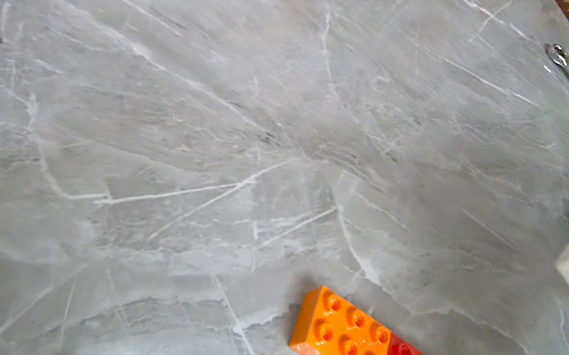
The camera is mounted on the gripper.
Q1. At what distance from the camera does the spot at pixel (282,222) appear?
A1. 29.0cm

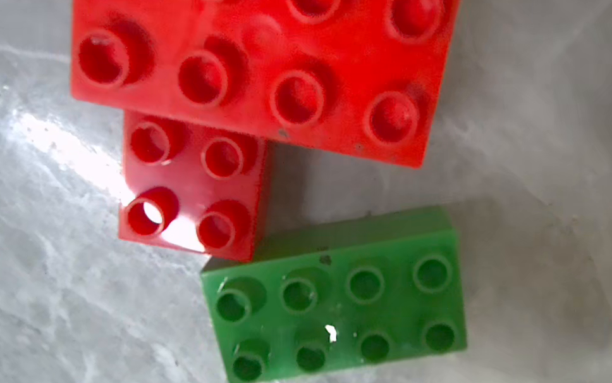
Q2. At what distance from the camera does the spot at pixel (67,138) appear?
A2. 12.3cm

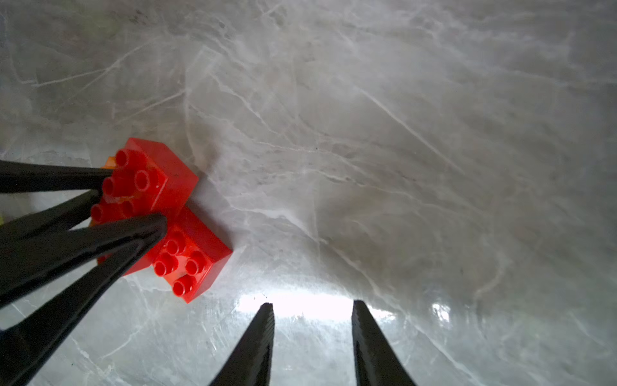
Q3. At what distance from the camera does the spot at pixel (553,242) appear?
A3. 9.9cm

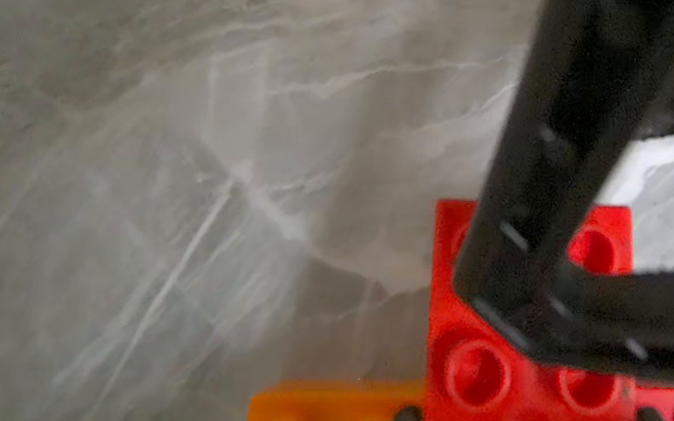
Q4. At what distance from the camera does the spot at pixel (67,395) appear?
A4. 15.4cm

